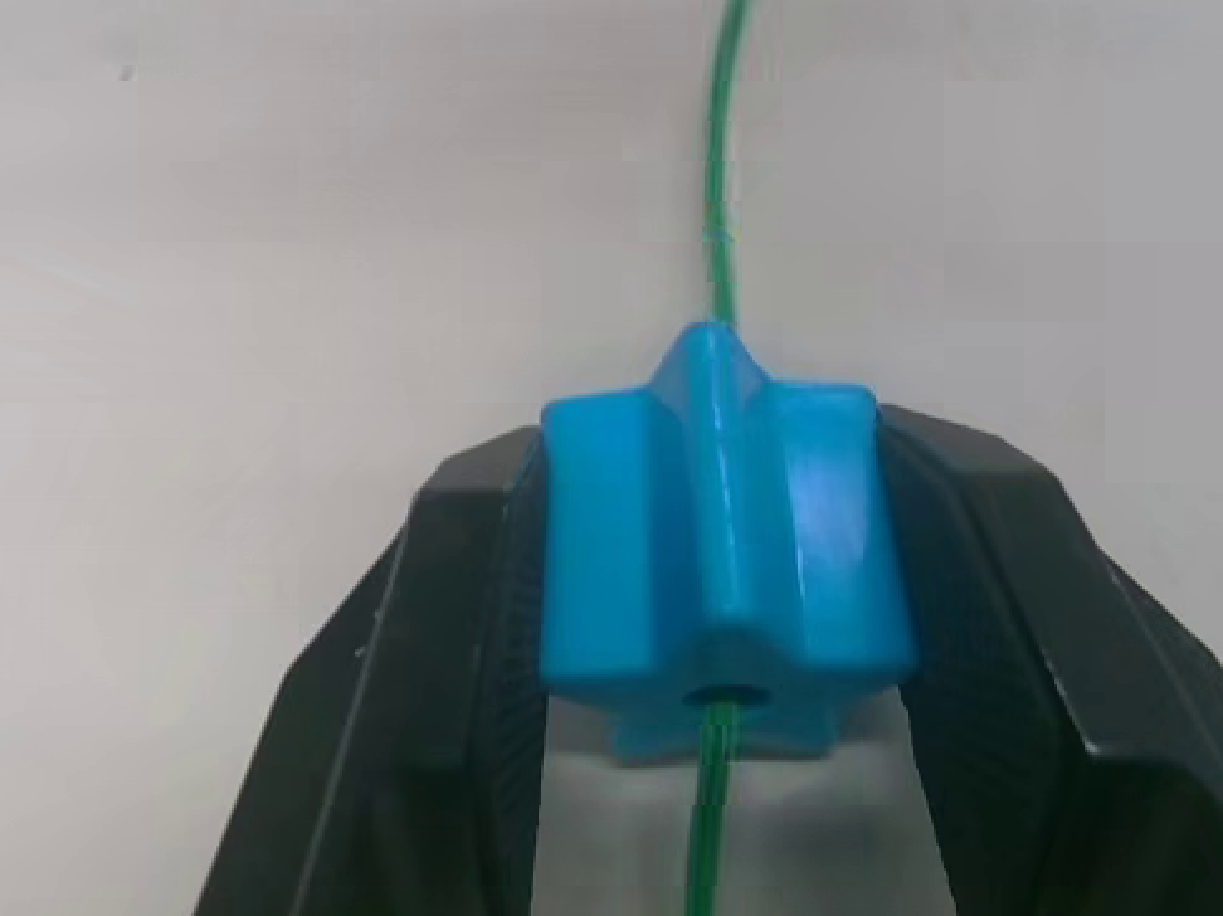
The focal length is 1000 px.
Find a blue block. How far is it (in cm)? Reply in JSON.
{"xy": [718, 562], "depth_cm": 7.6}
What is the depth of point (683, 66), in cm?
14.4
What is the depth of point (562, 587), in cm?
8.3
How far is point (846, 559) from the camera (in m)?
0.081
